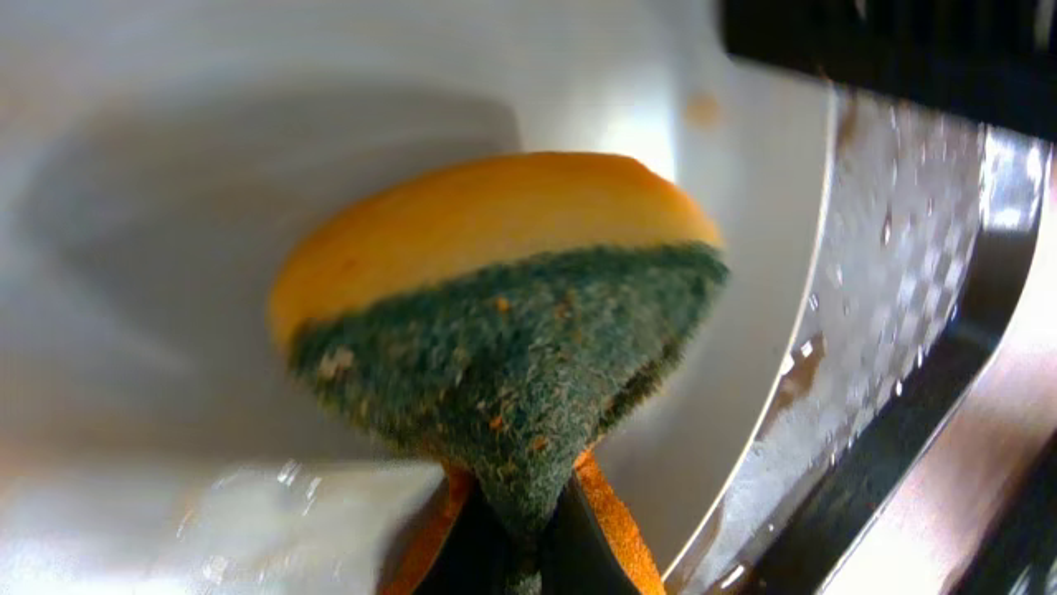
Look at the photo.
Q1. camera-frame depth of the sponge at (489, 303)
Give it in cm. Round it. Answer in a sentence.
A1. Along the camera's viewing axis, the sponge at (489, 303) is 7 centimetres out.

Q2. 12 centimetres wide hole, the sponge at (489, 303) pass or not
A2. yep

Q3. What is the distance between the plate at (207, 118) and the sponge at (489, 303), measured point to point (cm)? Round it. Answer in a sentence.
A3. Taking depth into account, the plate at (207, 118) and the sponge at (489, 303) are 5 centimetres apart.

